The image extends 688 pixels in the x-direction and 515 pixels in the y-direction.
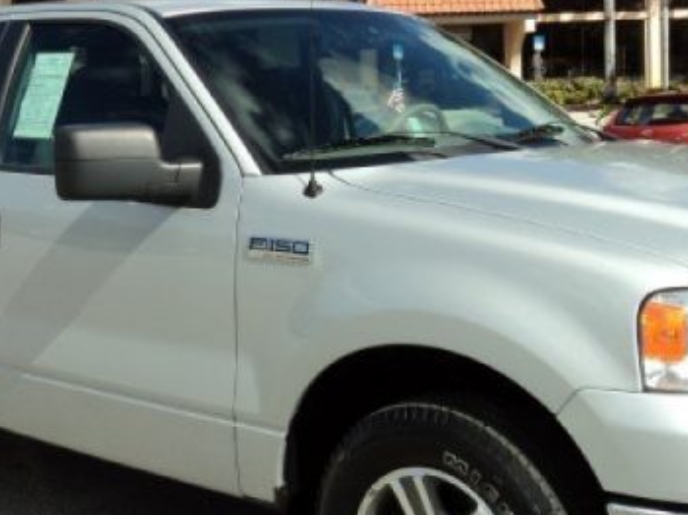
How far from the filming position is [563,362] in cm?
288

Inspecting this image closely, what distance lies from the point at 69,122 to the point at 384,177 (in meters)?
1.26

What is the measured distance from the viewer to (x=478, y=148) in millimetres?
3774

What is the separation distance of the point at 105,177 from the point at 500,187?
106 centimetres

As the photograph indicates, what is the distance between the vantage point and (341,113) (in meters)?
3.84

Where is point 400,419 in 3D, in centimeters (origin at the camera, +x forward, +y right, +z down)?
(319, 14, 41)

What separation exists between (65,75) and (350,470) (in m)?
1.76

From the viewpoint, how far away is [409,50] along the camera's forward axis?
4345 mm

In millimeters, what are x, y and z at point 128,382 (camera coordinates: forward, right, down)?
(3769, -653, 375)

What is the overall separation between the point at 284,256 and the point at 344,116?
0.67 m

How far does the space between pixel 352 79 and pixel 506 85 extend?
0.76m

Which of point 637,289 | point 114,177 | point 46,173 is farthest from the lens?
point 46,173

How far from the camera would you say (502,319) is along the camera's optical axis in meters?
2.95

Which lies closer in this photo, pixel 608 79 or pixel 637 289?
pixel 637 289

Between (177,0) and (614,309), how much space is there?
6.83ft

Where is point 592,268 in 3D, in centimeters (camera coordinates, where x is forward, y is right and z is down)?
(287, 57, 2)

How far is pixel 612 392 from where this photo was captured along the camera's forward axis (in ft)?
9.26

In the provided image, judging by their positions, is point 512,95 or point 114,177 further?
point 512,95

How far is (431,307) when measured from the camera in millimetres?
3050

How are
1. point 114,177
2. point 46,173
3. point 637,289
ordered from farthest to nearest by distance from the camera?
point 46,173
point 114,177
point 637,289

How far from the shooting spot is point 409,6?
3458 centimetres

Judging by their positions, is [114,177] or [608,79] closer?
[114,177]

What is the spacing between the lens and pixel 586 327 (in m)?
2.86
